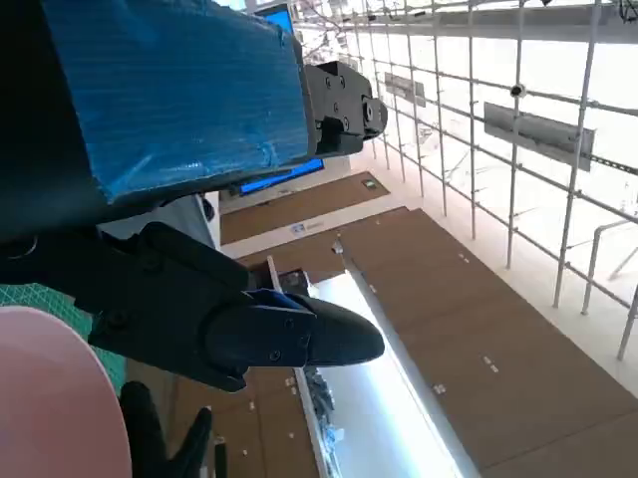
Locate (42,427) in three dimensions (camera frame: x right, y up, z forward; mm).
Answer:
(-213, -144, 300)

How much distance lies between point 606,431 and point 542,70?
90.58 inches

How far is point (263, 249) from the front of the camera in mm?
3748

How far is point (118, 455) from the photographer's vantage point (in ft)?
1.026

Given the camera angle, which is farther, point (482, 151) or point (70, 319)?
point (482, 151)

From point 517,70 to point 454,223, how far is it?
142.4cm

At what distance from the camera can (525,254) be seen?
3.248 meters

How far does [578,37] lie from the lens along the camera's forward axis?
2.286 m

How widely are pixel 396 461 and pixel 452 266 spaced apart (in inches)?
60.55

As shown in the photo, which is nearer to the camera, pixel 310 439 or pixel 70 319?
pixel 70 319

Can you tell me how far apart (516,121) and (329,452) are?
277.4 cm

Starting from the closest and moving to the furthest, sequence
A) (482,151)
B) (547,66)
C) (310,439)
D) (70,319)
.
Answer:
(70,319)
(310,439)
(547,66)
(482,151)

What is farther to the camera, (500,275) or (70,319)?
(500,275)

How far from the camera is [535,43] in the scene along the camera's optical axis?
2735 mm

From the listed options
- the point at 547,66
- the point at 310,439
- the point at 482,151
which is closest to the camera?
the point at 310,439

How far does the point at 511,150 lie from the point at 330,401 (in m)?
2.494

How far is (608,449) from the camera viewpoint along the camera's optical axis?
1773mm

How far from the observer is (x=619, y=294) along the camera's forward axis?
260.6 cm

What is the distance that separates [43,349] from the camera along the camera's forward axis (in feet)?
0.922

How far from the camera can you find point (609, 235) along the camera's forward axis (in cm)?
261.3

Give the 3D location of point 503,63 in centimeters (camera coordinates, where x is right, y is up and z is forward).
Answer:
(146.7, 140.7, 305.3)

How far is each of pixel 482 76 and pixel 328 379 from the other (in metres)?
2.770

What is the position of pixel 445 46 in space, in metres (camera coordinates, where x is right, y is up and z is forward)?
(1.210, 1.857, 3.687)
